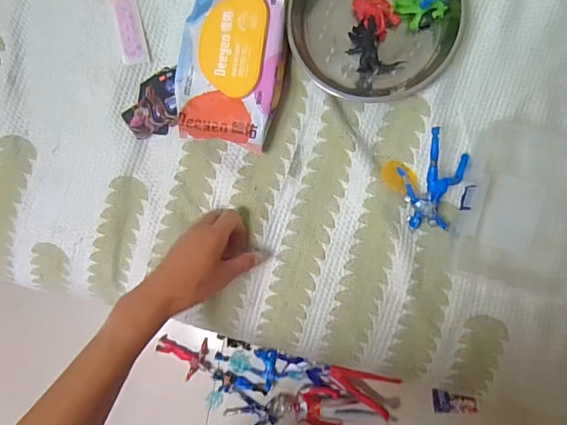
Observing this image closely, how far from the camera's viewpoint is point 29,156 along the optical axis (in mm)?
544

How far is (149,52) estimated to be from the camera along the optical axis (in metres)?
0.551

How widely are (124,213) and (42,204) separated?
103mm

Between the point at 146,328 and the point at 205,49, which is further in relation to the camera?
the point at 205,49

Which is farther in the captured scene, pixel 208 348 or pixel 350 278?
pixel 208 348

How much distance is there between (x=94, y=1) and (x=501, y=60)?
48.3 cm

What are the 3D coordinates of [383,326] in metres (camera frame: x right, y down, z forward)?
(0.113, 0.129, 0.512)

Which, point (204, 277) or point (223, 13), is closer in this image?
point (204, 277)

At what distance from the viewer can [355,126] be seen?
0.519 m

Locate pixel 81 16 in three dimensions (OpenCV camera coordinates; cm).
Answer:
(-24.9, -24.1, 55.0)

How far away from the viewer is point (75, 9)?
21.68 inches

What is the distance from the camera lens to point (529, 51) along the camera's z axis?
511 mm

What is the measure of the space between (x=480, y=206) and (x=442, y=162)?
0.206ft

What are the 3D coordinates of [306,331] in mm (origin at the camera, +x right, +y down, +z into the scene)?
(26, 139, 526)

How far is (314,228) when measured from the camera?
0.518 metres

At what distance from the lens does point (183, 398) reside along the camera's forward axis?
0.908 meters

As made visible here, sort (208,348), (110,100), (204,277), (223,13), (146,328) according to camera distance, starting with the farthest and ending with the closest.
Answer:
(208,348)
(110,100)
(223,13)
(204,277)
(146,328)

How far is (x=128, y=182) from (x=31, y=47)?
0.210 m

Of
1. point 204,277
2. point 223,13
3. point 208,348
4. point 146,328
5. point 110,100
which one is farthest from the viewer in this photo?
point 208,348

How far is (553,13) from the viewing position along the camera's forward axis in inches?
19.99

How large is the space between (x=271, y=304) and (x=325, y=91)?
0.822 feet

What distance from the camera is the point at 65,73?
1.796ft

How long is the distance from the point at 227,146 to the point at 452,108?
0.851 feet
